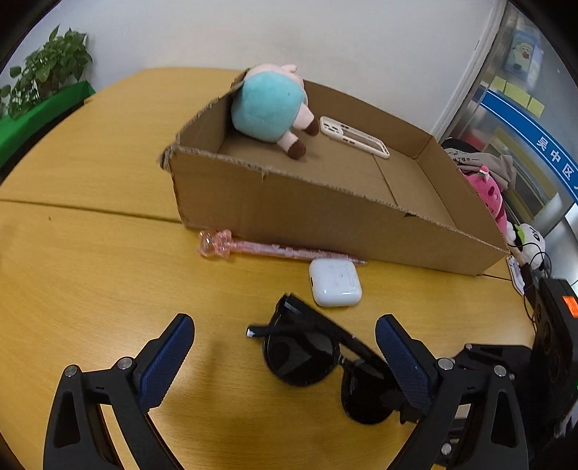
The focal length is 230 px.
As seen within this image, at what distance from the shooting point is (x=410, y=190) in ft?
1.178

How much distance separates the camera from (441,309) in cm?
21.4

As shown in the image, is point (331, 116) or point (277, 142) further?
point (331, 116)

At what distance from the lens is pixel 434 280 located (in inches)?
9.45

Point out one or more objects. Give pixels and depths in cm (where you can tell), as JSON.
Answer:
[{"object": "white earbud case", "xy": [334, 282], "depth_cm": 17.4}, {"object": "pink plush", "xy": [490, 192]}, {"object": "white phone case", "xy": [354, 135]}, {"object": "pink pen", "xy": [252, 249], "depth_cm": 18.2}, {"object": "cardboard box", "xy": [325, 218], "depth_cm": 16.3}, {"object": "panda toy", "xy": [530, 240]}]

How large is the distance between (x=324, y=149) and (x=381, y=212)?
0.731 ft

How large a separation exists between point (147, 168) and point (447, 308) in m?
0.404

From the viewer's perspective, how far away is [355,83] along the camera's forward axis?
732 millimetres

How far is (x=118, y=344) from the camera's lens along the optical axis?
0.110m

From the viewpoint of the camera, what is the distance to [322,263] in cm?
18.4

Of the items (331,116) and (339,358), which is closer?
(339,358)

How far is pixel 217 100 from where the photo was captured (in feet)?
0.668

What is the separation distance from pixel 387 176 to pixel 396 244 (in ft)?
0.693

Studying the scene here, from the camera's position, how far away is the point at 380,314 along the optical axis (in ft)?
0.618

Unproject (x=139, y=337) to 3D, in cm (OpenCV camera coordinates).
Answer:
(-10.5, 7.0, 12.0)

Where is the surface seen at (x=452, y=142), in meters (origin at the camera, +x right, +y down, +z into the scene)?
(0.668, -0.393, 0.684)

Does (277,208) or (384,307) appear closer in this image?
(277,208)

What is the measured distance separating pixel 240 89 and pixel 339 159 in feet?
0.603
